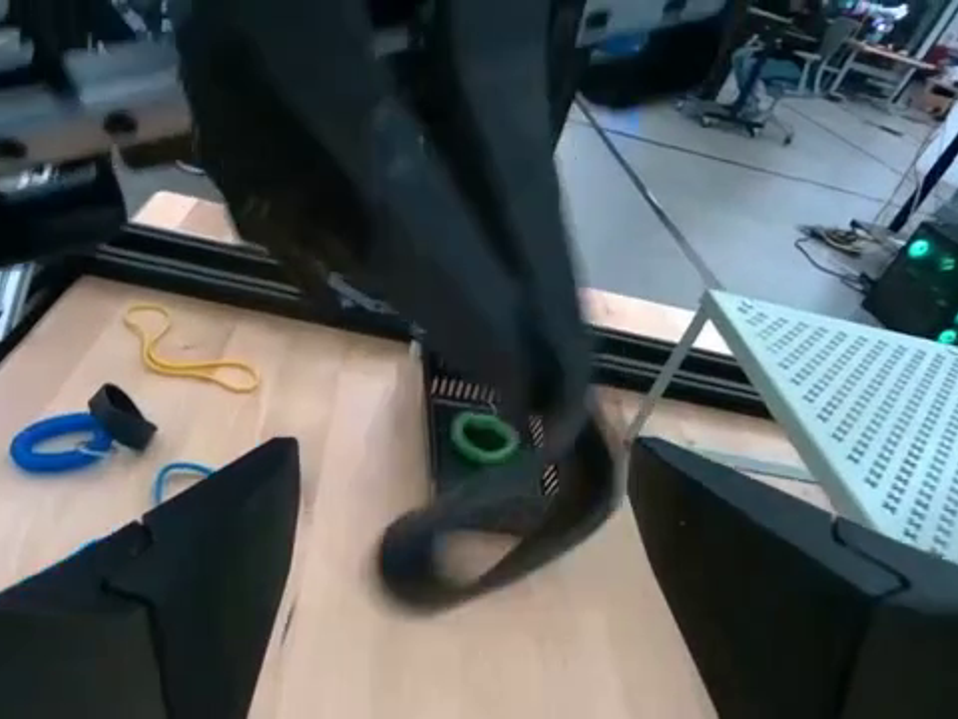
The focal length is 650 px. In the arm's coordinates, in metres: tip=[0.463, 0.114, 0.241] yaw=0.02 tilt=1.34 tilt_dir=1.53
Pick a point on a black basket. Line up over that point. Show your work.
Black basket: pixel (458, 396)
Where the gripper would land: (475, 466)
Error right in the image ≈ 0.082 m (as if seen from straight overhead; perspective puts the point's pixel left of the landing spot)
Error up in the image ≈ 0.345 m
Image right, in the arm's axes = (cos(yaw), sin(yaw)) = (cos(0.02), sin(0.02)) = (1.000, 0.020)
Image up, in the arm's axes = (-sin(yaw), cos(yaw)) = (-0.020, 1.000)
Move = error right · image right + error up · image up = 0.082 · (1.000, 0.020) + 0.345 · (-0.020, 1.000) = (0.075, 0.347) m
New position = tip + move = (0.463, 0.114) + (0.075, 0.347) = (0.538, 0.461) m
Distance to move = √(0.075² + 0.347²) = 0.355 m
Already lined up (within 0.02 m)? 0.355 ≥ 0.02, so no
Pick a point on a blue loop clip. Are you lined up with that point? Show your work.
Blue loop clip: pixel (44, 462)
Where the gripper would land: (475, 466)
Error right in the image ≈ -0.184 m
Error up in the image ≈ 0.207 m
Image right, in the arm's axes = (cos(yaw), sin(yaw)) = (cos(0.02), sin(0.02)) = (1.000, 0.020)
Image up, in the arm's axes = (-sin(yaw), cos(yaw)) = (-0.020, 1.000)
Move = error right · image right + error up · image up = -0.184 · (1.000, 0.020) + 0.207 · (-0.020, 1.000) = (-0.188, 0.203) m
New position = tip + move = (0.463, 0.114) + (-0.188, 0.203) = (0.275, 0.317) m
Distance to move = √((-0.188)² + 0.203²) = 0.277 m
Lined up (within 0.02 m)? 0.277 ≥ 0.02, so no
